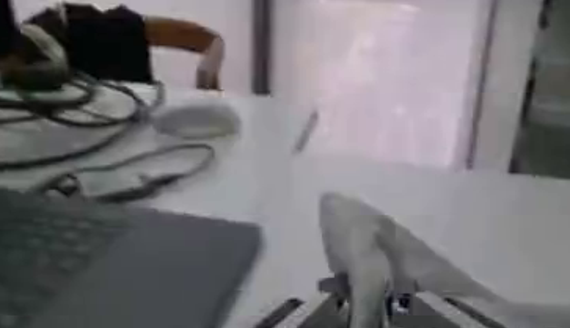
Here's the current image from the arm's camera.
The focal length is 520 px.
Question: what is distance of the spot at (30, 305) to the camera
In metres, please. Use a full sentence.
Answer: From where the picture was taken, the spot at (30, 305) is about 0.329 metres away.

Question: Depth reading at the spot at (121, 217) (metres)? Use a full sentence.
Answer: The spot at (121, 217) appears at a camera distance of 0.427 metres.

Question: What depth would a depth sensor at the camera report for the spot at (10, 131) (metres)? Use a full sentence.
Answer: Judging by eye, the spot at (10, 131) is 0.628 metres from the camera.

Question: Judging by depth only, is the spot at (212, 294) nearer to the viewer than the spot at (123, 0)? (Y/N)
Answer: Y.

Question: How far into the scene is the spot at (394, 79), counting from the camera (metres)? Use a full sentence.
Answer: Judging by eye, the spot at (394, 79) is 1.669 metres from the camera.

